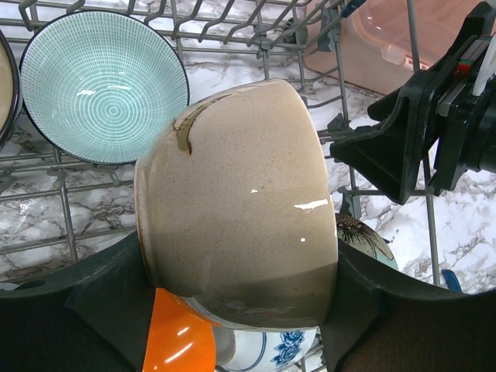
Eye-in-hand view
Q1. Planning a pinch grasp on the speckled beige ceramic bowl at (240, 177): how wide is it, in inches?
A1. Around 2.6 in.

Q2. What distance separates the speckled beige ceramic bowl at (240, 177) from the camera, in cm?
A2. Around 9.7 cm.

